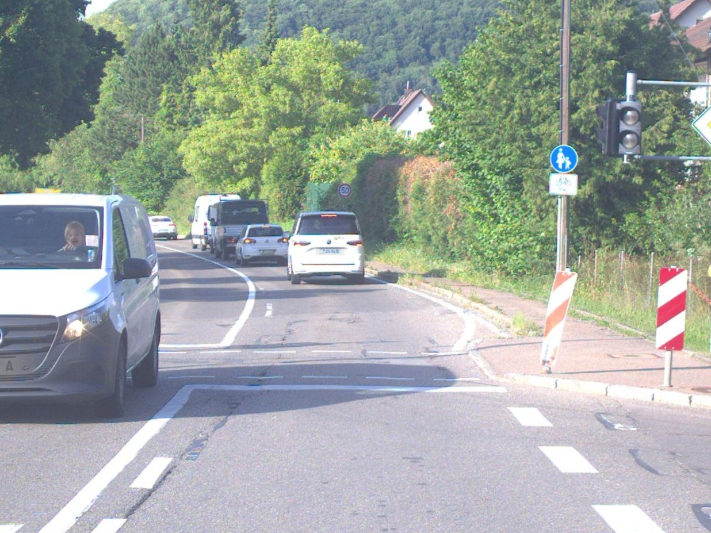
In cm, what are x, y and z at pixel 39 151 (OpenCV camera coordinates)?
(-1230, -446, 7652)

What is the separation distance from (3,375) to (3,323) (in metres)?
0.42

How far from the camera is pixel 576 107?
148ft

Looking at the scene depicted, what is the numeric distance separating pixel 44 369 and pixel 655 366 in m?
7.66

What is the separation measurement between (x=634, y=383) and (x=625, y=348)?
5487 mm

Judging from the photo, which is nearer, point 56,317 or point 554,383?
point 56,317

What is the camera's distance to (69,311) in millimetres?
15970

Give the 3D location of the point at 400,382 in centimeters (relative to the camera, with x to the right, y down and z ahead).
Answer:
(45, 115, 1962)

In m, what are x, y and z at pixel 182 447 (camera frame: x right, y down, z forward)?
(-1.23, 1.27, 13.93)

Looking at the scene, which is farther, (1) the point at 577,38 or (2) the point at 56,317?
(1) the point at 577,38

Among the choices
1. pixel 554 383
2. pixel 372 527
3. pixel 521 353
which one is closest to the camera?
pixel 372 527

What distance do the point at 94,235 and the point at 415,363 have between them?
5.91 metres

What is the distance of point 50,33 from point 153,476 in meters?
54.6

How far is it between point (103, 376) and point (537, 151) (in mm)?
29118

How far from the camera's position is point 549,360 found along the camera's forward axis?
2244 cm

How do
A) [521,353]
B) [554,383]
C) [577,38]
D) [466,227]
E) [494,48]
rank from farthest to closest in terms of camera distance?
[466,227]
[494,48]
[577,38]
[521,353]
[554,383]

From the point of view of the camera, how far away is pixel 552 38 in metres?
45.5

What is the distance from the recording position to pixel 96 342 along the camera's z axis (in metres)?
16.0

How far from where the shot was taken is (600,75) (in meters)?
43.5

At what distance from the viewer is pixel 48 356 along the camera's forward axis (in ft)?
51.7

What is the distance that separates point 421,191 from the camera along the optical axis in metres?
68.7

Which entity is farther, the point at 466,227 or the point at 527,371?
the point at 466,227

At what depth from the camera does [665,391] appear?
1790cm
